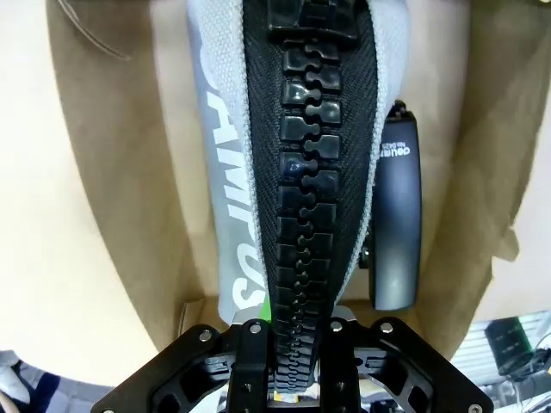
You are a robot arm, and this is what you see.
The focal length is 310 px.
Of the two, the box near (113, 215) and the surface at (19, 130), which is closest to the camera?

The surface at (19, 130)

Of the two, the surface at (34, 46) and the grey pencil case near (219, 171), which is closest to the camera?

The surface at (34, 46)

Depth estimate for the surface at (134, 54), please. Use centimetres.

13.8 centimetres

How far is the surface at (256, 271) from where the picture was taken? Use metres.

0.146 metres

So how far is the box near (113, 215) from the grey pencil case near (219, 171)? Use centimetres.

5.5 centimetres

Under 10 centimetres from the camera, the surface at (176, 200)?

No

